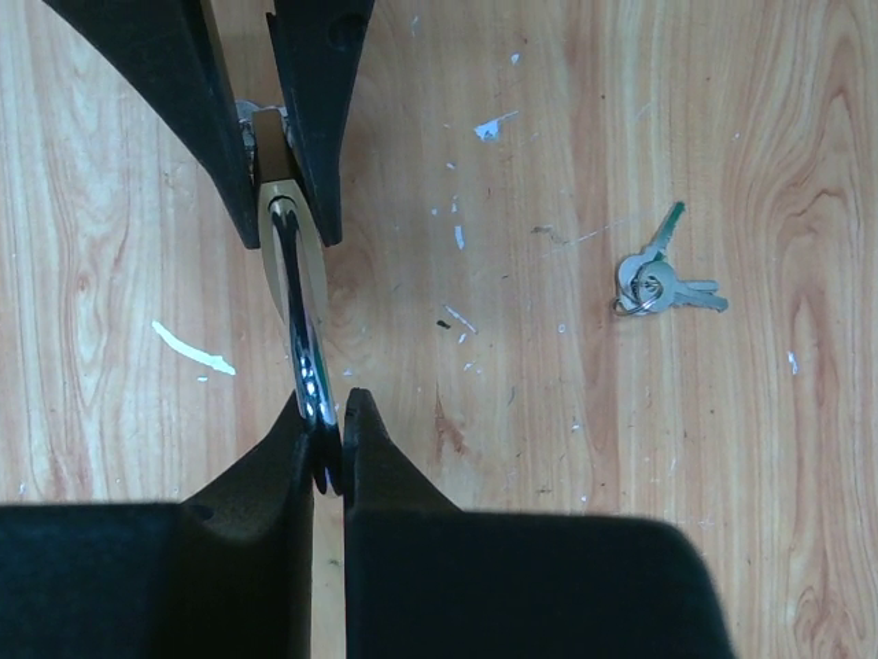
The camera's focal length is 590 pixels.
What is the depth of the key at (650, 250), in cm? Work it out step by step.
Physical span ~ 3.6 cm
Opposite edges: (619, 285), (678, 220)
Apparent span = sqrt((678 - 619)**2 + (285 - 220)**2) = 88 px
Distance from the camera = focal length * physical span / apparent span = 590 * 3.6 / 88 = 24.1 cm
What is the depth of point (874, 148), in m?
0.24
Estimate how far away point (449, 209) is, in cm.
22.1
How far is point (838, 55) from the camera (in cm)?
23.6
